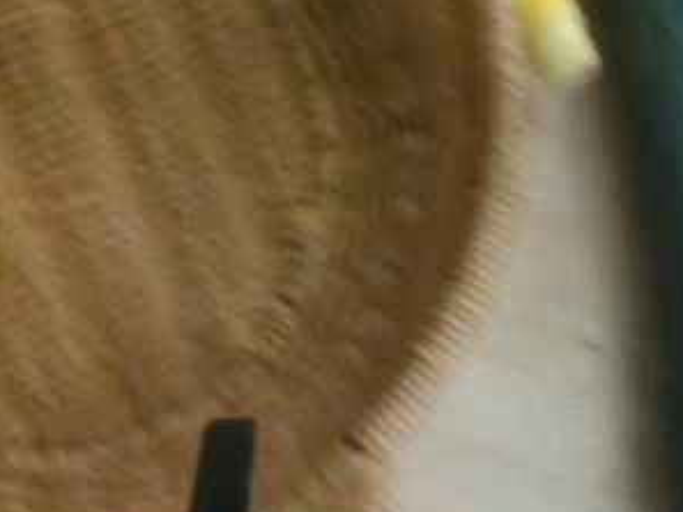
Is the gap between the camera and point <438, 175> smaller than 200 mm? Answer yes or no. No
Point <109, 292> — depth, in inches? Its depth is about 15.6 in.
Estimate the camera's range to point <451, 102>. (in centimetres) I'd say 35.8 cm.
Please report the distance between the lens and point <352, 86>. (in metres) 0.402 m from the camera.
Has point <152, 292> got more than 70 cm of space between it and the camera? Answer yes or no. No
